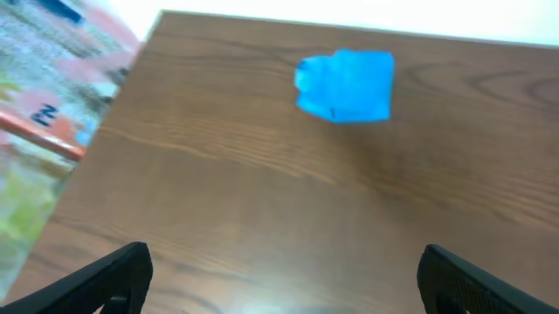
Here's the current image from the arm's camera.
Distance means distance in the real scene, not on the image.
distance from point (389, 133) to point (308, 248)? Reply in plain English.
They're about 0.247 meters apart.
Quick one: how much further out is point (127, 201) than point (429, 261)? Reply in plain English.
By about 0.439 meters.
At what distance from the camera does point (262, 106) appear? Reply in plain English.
Somewhere near 0.565 meters.
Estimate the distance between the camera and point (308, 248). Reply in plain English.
Maybe 0.454 meters.
